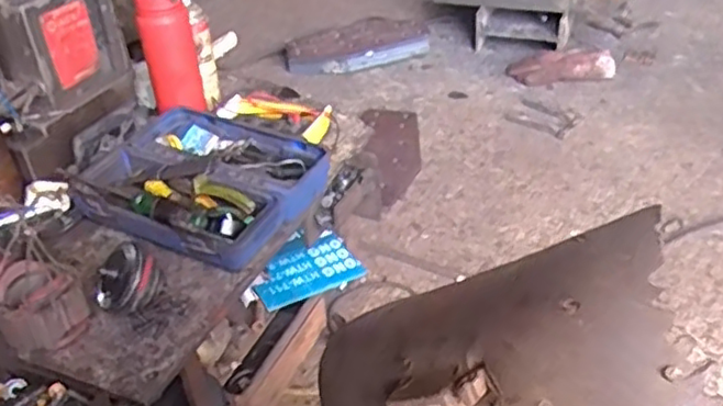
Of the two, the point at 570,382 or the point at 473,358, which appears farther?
the point at 473,358

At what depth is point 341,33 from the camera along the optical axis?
2083mm

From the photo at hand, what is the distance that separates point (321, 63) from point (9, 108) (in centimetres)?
111.3

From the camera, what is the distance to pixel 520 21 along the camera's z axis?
2135 mm

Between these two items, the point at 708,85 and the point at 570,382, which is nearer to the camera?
the point at 570,382

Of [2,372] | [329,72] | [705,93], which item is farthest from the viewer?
[329,72]

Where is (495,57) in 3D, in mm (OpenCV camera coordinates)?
(399, -436, 2100)

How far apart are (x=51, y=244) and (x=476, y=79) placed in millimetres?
1330

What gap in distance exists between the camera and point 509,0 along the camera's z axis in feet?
6.895

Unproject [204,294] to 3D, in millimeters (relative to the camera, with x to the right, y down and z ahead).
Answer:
(-188, 110, 842)

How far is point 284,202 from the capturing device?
900 mm

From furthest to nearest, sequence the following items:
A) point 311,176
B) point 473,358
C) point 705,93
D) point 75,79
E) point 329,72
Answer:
1. point 329,72
2. point 705,93
3. point 75,79
4. point 311,176
5. point 473,358

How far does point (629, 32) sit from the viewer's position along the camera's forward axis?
7.177ft

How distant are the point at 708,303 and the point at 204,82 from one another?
0.934 m

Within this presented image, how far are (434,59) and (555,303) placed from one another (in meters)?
1.840

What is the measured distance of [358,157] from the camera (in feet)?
3.531

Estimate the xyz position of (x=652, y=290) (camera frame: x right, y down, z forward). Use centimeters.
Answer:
(12.4, 3.7, 30.0)

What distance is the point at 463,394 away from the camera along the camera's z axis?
0.329m

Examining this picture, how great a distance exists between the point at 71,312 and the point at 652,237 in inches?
25.68

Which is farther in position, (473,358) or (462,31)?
(462,31)

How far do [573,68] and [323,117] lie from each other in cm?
106.1

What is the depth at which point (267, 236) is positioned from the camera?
886mm

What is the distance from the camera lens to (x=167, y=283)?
847mm
